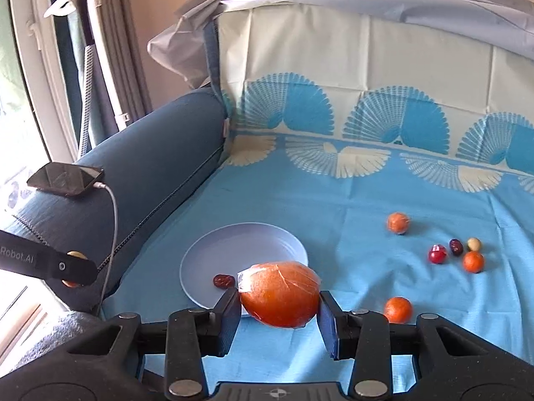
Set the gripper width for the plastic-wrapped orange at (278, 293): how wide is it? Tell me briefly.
About 32 mm, judging by the image.
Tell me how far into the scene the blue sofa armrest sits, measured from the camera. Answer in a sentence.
The depth is 570 mm.
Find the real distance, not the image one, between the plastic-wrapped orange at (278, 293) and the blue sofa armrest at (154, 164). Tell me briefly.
Around 530 mm, point to point.
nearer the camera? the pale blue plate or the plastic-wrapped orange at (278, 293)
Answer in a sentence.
The plastic-wrapped orange is closest.
